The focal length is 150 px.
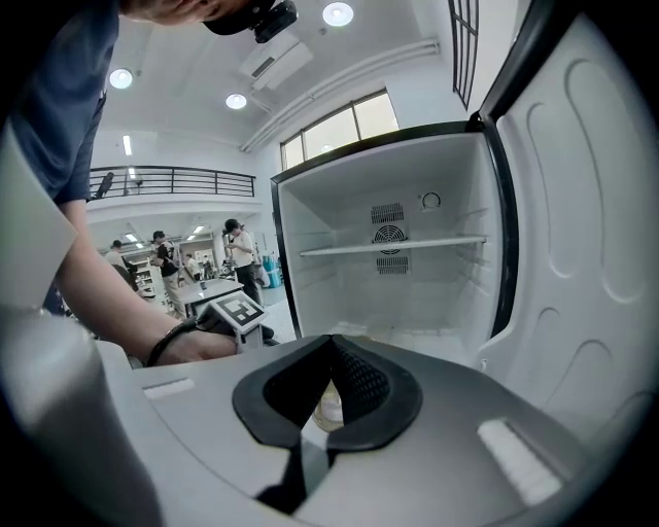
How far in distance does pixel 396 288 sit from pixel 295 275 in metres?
0.286

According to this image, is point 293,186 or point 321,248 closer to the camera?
point 293,186

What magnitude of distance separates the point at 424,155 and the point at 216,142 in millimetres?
5202

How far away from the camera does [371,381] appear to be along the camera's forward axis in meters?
0.066

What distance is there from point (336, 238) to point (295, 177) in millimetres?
235

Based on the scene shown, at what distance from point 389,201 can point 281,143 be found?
4.804 m

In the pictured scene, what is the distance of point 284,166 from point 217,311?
15.164 feet

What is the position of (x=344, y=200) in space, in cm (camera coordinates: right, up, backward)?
(3.4, 17.6, -43.1)

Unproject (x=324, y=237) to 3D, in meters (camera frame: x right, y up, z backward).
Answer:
(-0.022, 0.070, -0.445)

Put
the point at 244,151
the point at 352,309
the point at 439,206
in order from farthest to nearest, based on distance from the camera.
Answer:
1. the point at 244,151
2. the point at 352,309
3. the point at 439,206

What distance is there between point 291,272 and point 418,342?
353mm

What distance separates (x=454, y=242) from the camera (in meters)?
0.212

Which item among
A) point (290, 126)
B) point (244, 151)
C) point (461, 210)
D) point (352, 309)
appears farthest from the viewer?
point (244, 151)

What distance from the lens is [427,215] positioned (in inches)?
14.05

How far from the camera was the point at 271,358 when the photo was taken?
0.073 metres

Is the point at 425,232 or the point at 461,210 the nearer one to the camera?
the point at 461,210

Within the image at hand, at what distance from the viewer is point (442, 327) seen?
0.356 metres

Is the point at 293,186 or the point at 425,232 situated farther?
the point at 425,232

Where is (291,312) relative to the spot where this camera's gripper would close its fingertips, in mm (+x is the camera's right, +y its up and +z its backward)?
(-87, -65, -242)

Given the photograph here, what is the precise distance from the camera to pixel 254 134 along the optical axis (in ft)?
10.193

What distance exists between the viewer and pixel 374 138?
20.3 centimetres

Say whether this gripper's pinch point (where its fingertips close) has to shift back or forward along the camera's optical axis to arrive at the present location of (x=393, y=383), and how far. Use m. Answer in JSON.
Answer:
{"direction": "back", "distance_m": 0.054}

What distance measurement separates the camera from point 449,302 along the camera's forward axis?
35.7 centimetres

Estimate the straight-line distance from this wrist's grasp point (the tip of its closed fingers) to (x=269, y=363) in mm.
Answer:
46

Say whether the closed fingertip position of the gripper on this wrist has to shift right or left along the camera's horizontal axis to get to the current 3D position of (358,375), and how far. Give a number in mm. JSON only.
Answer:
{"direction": "right", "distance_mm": 21}

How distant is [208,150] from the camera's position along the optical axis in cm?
288.4

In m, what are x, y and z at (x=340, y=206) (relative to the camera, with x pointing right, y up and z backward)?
(0.023, 0.164, -0.450)
